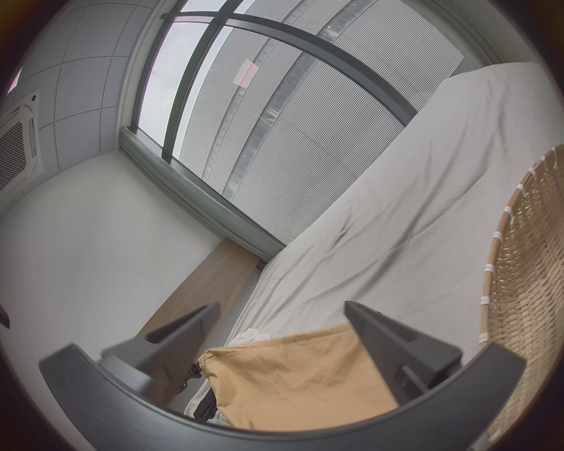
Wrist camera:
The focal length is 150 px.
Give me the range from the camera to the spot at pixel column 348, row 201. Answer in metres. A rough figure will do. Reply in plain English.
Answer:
The spot at pixel column 348, row 201 lies at roughly 0.73 m from the camera.
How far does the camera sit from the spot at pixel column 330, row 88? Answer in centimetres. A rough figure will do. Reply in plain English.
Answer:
From where the picture was taken, the spot at pixel column 330, row 88 is about 73 cm away.
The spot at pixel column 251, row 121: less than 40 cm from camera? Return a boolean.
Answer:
false
